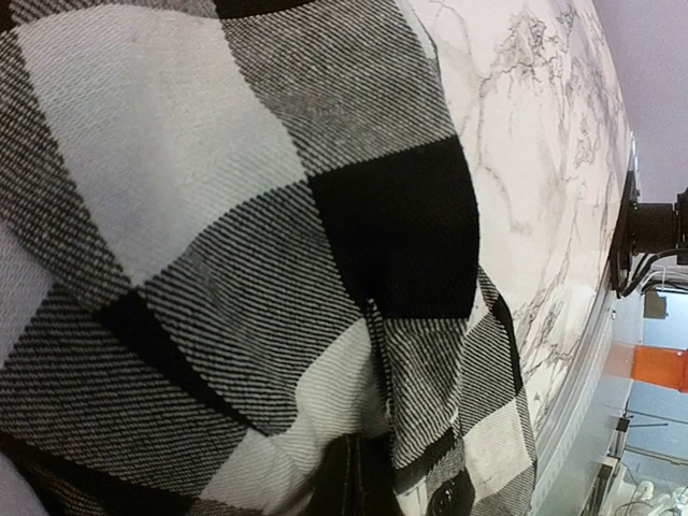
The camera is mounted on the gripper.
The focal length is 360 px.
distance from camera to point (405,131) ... 81mm
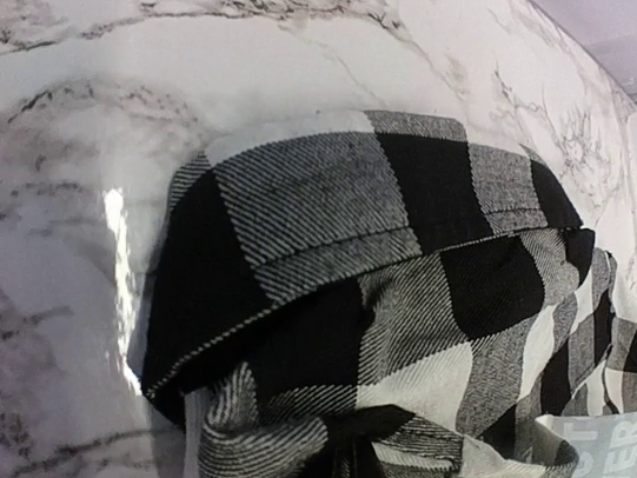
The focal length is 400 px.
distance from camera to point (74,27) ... 68mm
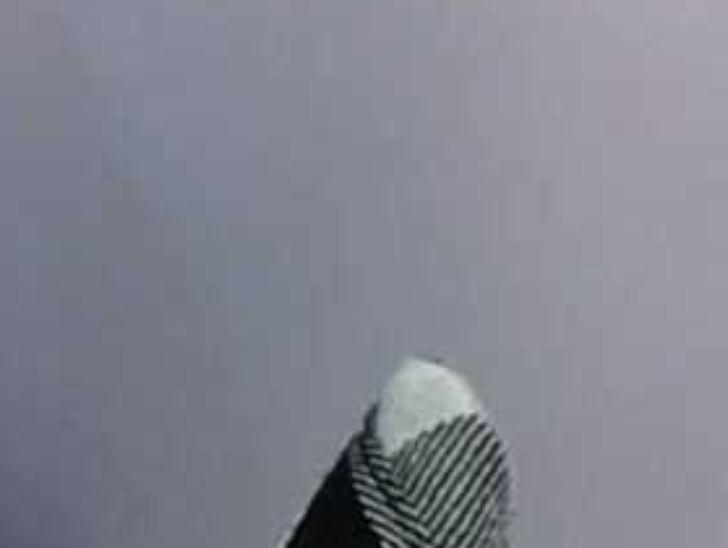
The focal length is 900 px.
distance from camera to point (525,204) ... 509mm
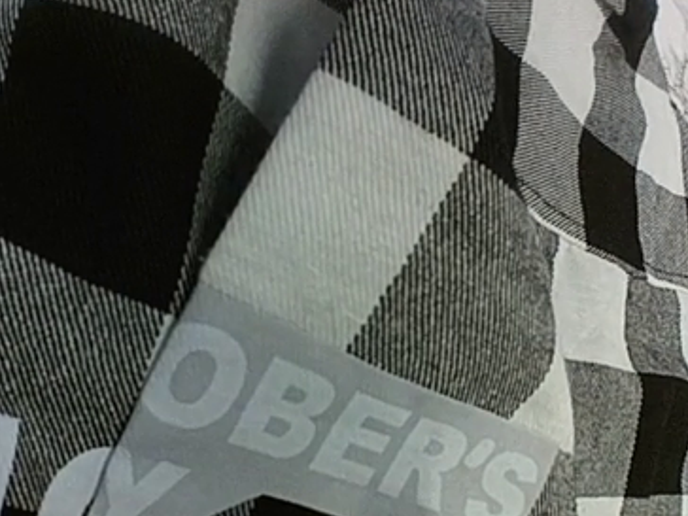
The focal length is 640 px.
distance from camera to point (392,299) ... 98mm
